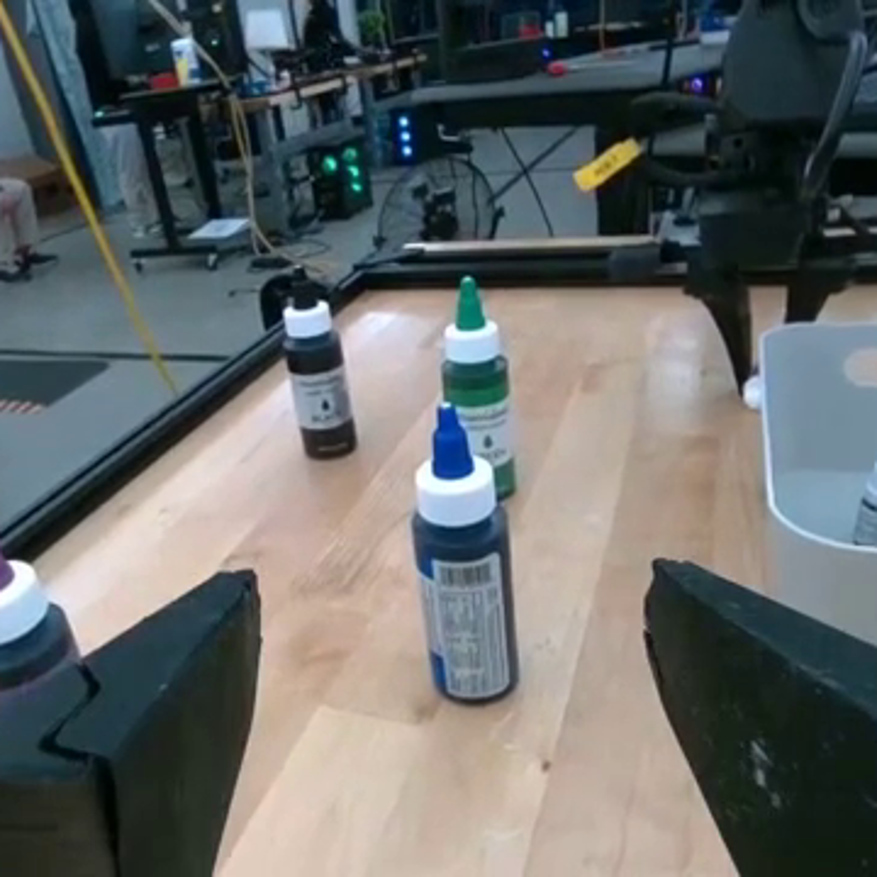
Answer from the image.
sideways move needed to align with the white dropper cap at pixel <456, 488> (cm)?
Right 1.7 cm
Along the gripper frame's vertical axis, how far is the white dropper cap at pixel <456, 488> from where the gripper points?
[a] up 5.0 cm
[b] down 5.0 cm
[b]
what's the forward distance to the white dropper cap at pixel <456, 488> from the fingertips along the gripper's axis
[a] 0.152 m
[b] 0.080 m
[a]
